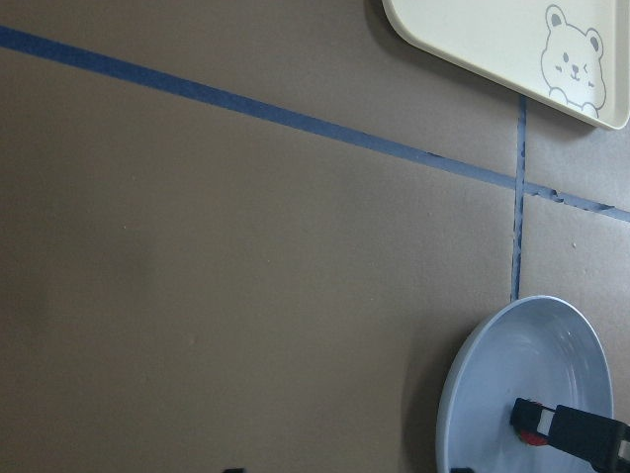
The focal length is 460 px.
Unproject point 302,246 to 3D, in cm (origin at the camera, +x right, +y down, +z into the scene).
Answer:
(-0.8, 0.6, 27.7)

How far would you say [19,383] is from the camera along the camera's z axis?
0.20m

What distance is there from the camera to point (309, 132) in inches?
11.16

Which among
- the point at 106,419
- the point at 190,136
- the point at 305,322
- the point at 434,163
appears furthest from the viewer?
the point at 434,163

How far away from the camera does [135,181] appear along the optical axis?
232mm

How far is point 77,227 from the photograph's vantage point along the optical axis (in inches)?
8.59

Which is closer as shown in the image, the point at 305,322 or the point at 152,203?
the point at 152,203

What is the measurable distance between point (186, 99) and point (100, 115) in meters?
0.04

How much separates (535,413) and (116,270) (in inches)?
11.99

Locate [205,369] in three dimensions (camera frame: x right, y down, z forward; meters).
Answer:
(-0.058, 0.071, 0.244)

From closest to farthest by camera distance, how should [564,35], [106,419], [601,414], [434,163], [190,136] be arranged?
[106,419]
[190,136]
[434,163]
[601,414]
[564,35]

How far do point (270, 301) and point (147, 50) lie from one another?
0.489 ft

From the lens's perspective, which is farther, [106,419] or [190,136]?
[190,136]

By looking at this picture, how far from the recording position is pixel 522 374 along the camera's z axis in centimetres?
36.4

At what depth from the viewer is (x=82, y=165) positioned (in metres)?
0.22

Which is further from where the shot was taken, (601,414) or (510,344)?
(601,414)

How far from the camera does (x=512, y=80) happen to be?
36.9 cm

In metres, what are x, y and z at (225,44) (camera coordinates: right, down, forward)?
(-0.050, -0.108, 0.260)

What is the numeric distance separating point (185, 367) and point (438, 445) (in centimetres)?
17.5

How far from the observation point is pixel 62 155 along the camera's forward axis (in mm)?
217

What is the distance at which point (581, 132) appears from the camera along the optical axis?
0.43 meters

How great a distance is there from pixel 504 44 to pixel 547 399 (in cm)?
29.5

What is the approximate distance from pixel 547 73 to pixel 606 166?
0.12 m
